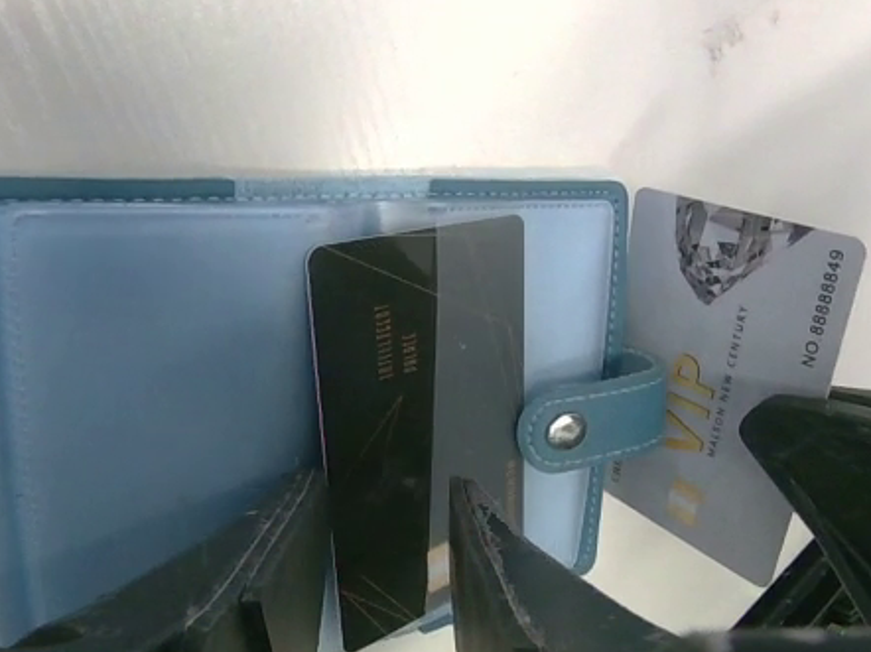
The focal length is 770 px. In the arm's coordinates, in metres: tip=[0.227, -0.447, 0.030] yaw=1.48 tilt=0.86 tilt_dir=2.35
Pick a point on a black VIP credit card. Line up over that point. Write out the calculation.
Black VIP credit card: pixel (418, 314)
Where the gripper would land: (359, 472)
Error right in the image ≈ 0.013 m
Error up in the image ≈ 0.031 m
Image right, in the arm's axes = (cos(yaw), sin(yaw)) = (cos(1.48), sin(1.48)) = (0.091, 0.996)
Image up, in the arm's axes = (-sin(yaw), cos(yaw)) = (-0.996, 0.091)
Move = error right × image right + error up × image up = 0.013 × (0.091, 0.996) + 0.031 × (-0.996, 0.091) = (-0.030, 0.016) m
New position = tip + move = (0.227, -0.447) + (-0.030, 0.016) = (0.197, -0.431) m
Length of the move = √((-0.030)² + 0.016²) = 0.034 m
Lined up already (within 0.02 m)? 0.034 ≥ 0.02, so no
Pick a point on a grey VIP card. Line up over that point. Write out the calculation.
Grey VIP card: pixel (741, 296)
Where the gripper would land: (359, 472)
Error right in the image ≈ 0.077 m
Error up in the image ≈ 0.033 m
Image right, in the arm's axes = (cos(yaw), sin(yaw)) = (cos(1.48), sin(1.48)) = (0.091, 0.996)
Image up, in the arm's axes = (-sin(yaw), cos(yaw)) = (-0.996, 0.091)
Move = error right × image right + error up × image up = 0.077 × (0.091, 0.996) + 0.033 × (-0.996, 0.091) = (-0.026, 0.080) m
New position = tip + move = (0.227, -0.447) + (-0.026, 0.080) = (0.201, -0.367) m
Length of the move = √((-0.026)² + 0.080²) = 0.084 m
Lined up already (within 0.02 m)? 0.084 ≥ 0.02, so no
